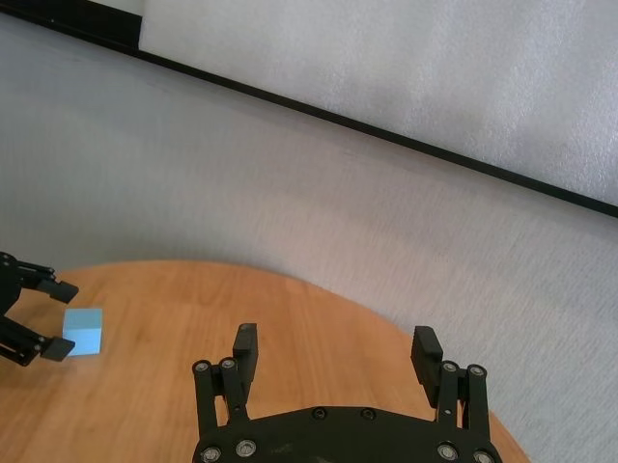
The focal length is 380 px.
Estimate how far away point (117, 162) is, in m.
0.651
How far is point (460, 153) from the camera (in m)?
0.441
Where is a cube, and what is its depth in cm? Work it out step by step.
Location: (82, 327)
Opposite edges: (82, 309), (82, 354)
Apparent size = 354 - 309 = 45 px
Physical size: about 4.1 cm
Distance = focal length * physical size / apparent size = 380 * 4.1 / 45 = 34.6 cm
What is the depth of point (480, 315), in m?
0.510
